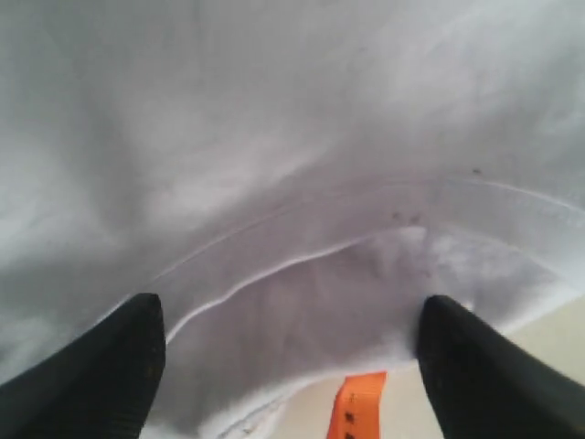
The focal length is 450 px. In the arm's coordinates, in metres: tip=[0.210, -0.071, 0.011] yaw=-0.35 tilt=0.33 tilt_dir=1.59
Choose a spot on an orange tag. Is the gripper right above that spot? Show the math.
Orange tag: at (357, 402)
Spot straight below the gripper: (294, 306)
Offset right in the image ≈ 0.019 m
Offset up in the image ≈ -0.027 m
Image right, in the arm's axes = (cos(yaw), sin(yaw)) = (cos(-0.35), sin(-0.35)) = (0.939, -0.343)
Image up, in the arm's axes = (-sin(yaw), cos(yaw)) = (0.343, 0.939)
Move = offset right * image right + offset up * image up = 0.019 * (0.939, -0.343) + (-0.027) * (0.343, 0.939) = (0.009, -0.032) m
Goal = tip + move = (0.210, -0.071) + (0.009, -0.032) = (0.219, -0.103) m
Length of the move = sqrt(0.009^2 + (-0.032)^2) = 0.033 m
Lined up (within 0.02 m)? 0.033 >= 0.02, so no
